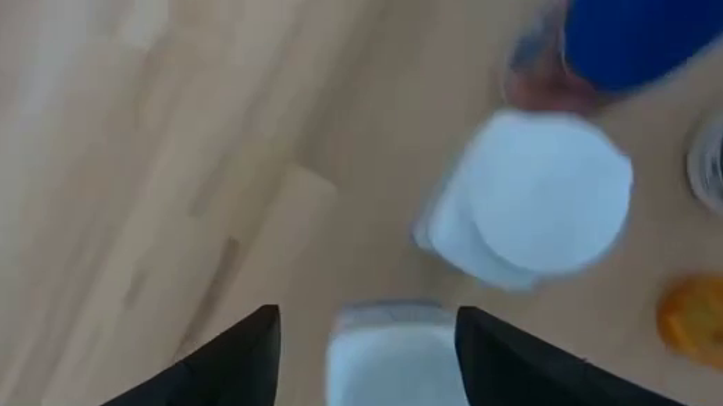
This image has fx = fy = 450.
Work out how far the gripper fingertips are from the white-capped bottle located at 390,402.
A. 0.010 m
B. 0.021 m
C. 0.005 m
B.

